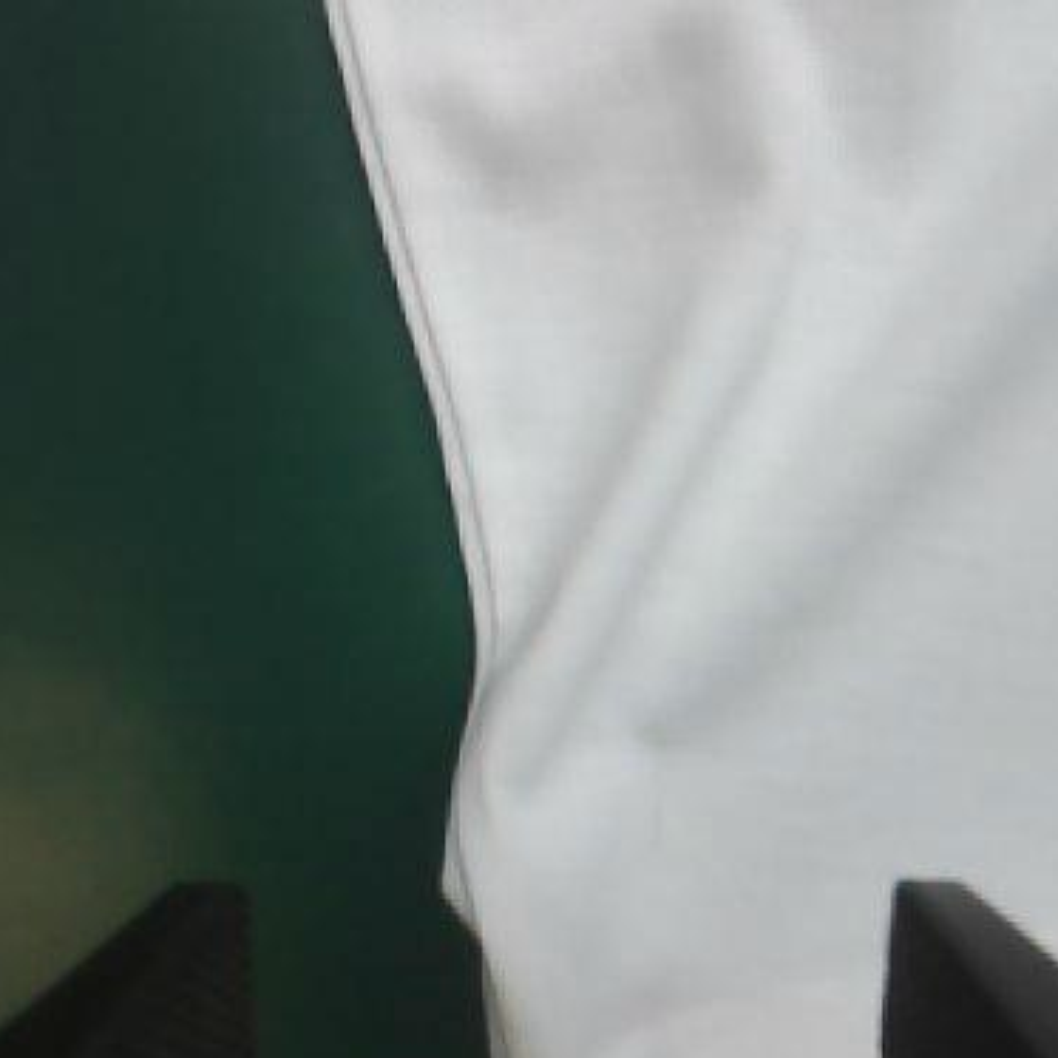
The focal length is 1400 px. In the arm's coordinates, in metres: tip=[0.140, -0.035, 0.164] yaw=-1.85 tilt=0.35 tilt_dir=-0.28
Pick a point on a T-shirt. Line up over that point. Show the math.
T-shirt: at (917, 565)
Spot straight below the gripper: (574, 806)
Error right in the picture ≈ 0.053 m
Error up in the picture ≈ 0.035 m
Picture right, in the arm's axes = (cos(yaw), sin(yaw)) = (cos(-1.85), sin(-1.85)) = (-0.276, -0.961)
Picture up, in the arm's axes = (-sin(yaw), cos(yaw)) = (0.961, -0.276)
Move = error right × picture right + error up × picture up = 0.053 × (-0.276, -0.961) + 0.035 × (0.961, -0.276) = (0.019, -0.061) m
Target = tip + move = (0.140, -0.035) + (0.019, -0.061) = (0.159, -0.096) m
Length of the move = √(0.019² + (-0.061)²) = 0.064 m
Lined up before moving (within 0.02 m)? 0.064 ≥ 0.02, so no
